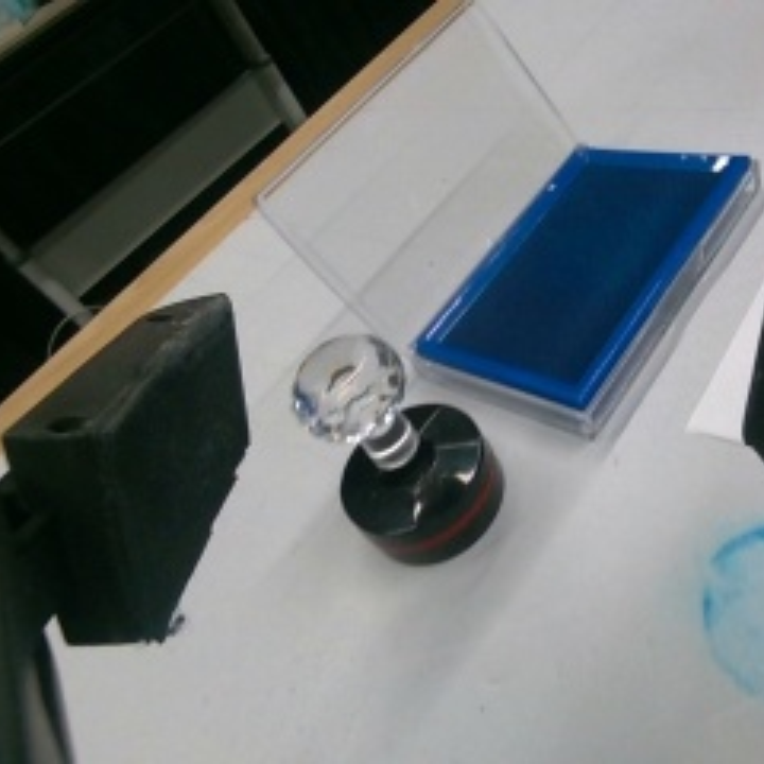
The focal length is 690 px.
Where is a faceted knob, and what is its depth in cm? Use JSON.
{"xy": [351, 374], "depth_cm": 19.2}
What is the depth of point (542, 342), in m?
0.26
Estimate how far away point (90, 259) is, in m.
1.63
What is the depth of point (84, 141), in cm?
156.3
